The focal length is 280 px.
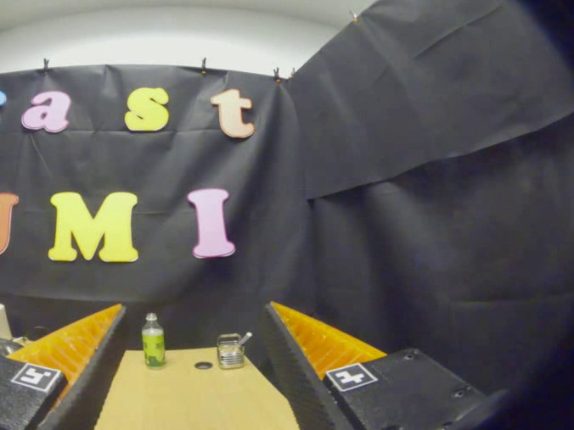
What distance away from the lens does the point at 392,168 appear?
32.92 inches

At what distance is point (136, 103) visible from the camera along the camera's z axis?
99.7cm

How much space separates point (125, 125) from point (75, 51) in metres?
0.93

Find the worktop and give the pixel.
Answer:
(190,418)

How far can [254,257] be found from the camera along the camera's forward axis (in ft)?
3.60

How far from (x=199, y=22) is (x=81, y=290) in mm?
2242

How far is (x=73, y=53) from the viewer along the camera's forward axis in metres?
1.01

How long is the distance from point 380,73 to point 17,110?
1508 millimetres

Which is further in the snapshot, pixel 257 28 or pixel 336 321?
pixel 257 28

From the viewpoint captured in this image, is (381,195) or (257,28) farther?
(257,28)

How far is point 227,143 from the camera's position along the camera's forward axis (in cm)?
115.1

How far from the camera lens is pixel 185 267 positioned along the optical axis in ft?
3.13

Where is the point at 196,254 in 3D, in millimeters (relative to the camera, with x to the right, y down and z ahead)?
(-336, 175, 981)

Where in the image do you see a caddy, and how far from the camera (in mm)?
[229, 350], 679 mm

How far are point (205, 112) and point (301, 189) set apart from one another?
1.963 feet

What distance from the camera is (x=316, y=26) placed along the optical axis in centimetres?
221.6

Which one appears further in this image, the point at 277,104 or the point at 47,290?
the point at 277,104

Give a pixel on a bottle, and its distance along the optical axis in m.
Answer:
[153, 341], 0.604 m

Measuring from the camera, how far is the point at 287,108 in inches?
52.37

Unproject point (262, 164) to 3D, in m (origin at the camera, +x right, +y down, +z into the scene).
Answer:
(-0.102, -0.251, 1.197)
